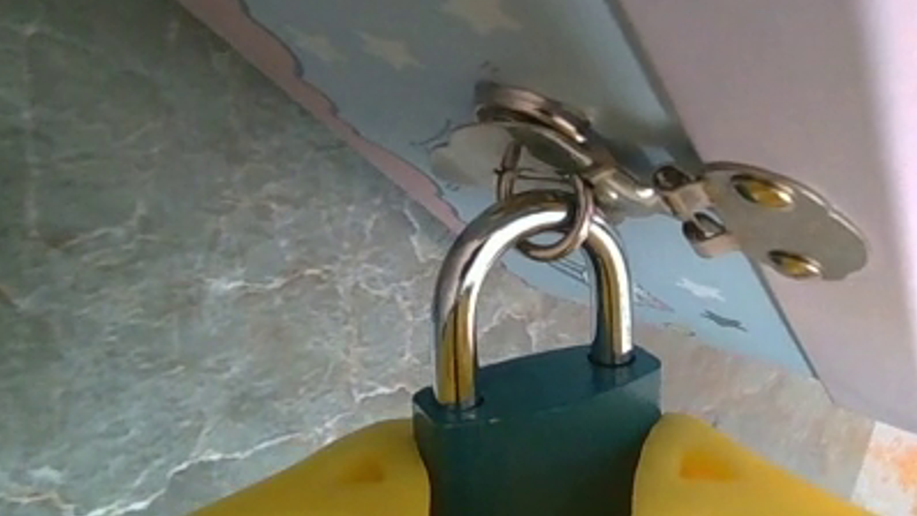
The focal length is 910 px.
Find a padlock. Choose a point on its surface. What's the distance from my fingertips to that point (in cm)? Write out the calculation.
Where the fingertips would meet: pixel (530, 475), depth ≈ 9.4 cm
Padlock: pixel (533, 438), depth ≈ 7.9 cm
Forward = object depth - fingertip depth = 7.9 - 9.4 = -1.5 cm
Right of the fingertips ≈ 0.0 cm
Down from the fingertips ≈ -0.9 cm
Straight-line distance = √(forward² + right² + down²) = √((-1.5)² + 0.0² + (-0.9)²) = 1.7 cm
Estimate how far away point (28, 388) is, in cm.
10.1
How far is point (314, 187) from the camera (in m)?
0.130
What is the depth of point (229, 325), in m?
0.124
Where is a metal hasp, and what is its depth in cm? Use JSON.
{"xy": [756, 213], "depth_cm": 6.9}
